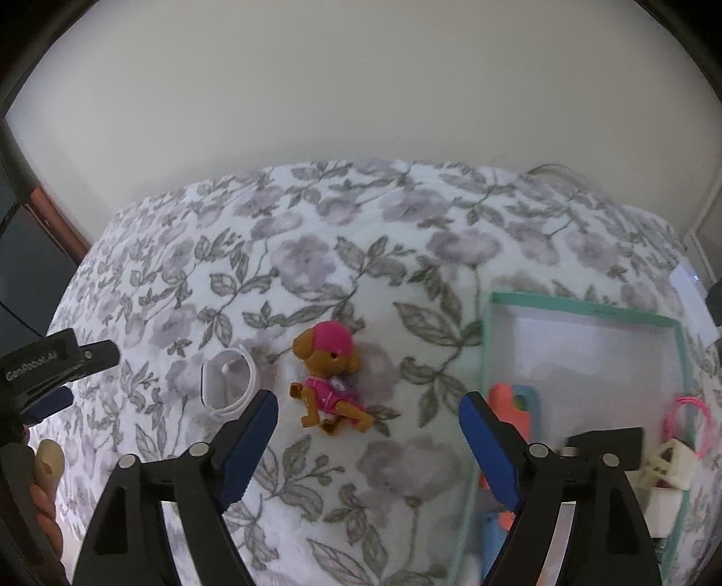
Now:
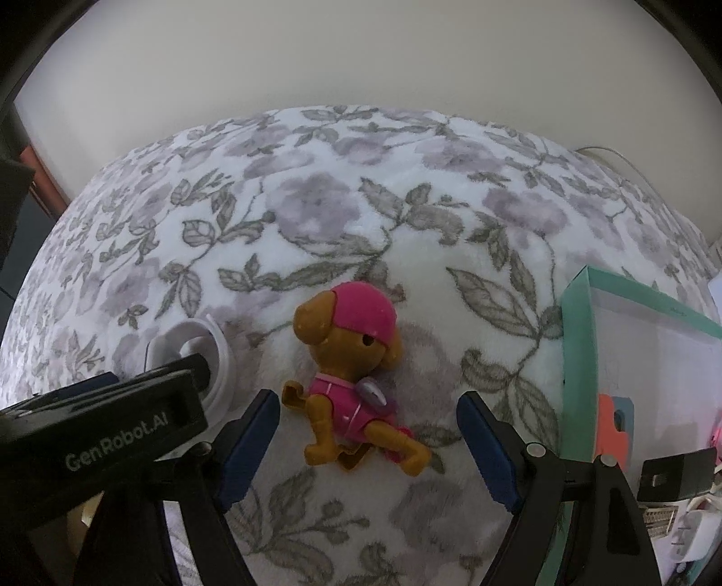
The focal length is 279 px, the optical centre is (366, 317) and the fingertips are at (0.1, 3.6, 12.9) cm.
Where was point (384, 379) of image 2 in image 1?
[351, 377]
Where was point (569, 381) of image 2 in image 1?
[484, 375]
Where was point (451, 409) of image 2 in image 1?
[393, 396]
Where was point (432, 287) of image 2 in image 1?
[382, 317]
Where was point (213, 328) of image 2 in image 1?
[245, 353]
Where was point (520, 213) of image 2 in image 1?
[456, 250]
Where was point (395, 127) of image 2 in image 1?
[365, 182]
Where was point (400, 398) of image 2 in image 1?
[361, 389]
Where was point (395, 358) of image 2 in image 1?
[354, 365]
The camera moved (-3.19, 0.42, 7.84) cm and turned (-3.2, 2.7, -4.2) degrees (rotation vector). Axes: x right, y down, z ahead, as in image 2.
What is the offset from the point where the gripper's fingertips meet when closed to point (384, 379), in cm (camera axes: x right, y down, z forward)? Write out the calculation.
In image 1: (351, 377)
Lens distortion: small
Without the rotation = (351, 377) rotated by (3.2, -2.7, 4.2) degrees = (334, 359)
Shift in x = 334 - 384 = -50 px
Pixels from centre = 334 - 366 = -32 px
Depth = (focal length · move right - pixels from centre · move ahead) / shift = (279 · (-3.19) - (-32) · 7.84) / (-50) = (-890.01 - (-250.88)) / (-50) = -639.13 / (-50) = 12.8 cm
Right of the camera = (x - centre x) · depth / focal length = (384 - 366) · 12.8 / 279 = 0.8 cm
Down from the camera = (y - centre y) · depth / focal length = (379 - 317) · 12.8 / 279 = 2.8 cm
Offset = (right, down, depth) - fingertips = (0.8, 2.8, 12.8) - (0.1, 3.6, 12.9) = (0.7, -0.8, -0.1) cm
Between the fingers? yes
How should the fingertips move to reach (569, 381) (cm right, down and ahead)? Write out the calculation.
In image 1: (484, 375)
Lens distortion: too large to triangulate
Depth ≈ 10.9 cm
Right of the camera ≈ 10.1 cm
Down from the camera ≈ 3.2 cm
Offset = (right, down, depth) - fingertips = (10.1, 3.2, 10.9) - (0.1, 3.6, 12.9) = (10.0, -0.4, -2.0) cm
Between the fingers? no
